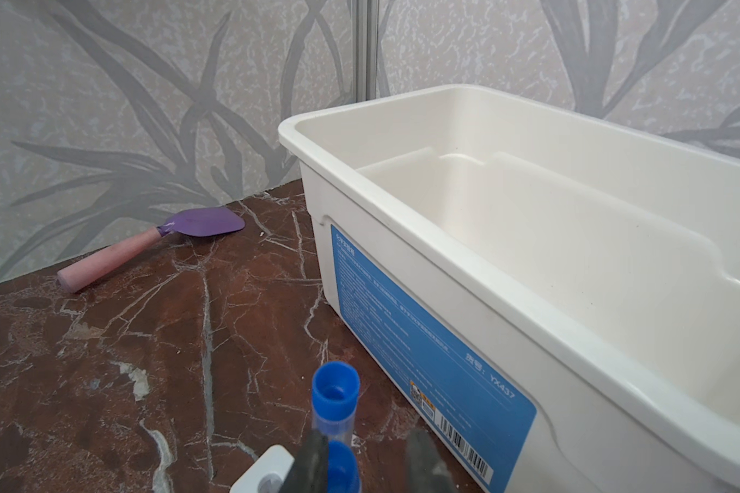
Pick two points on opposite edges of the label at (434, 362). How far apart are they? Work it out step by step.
Actual size ≈ 17.8 cm
Endpoints: (333, 250), (518, 455)
Apparent size = √((518 − 333)² + (455 − 250)²) = 276 px
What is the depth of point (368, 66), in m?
0.669
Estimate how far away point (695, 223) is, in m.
0.267
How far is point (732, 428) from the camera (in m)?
0.102
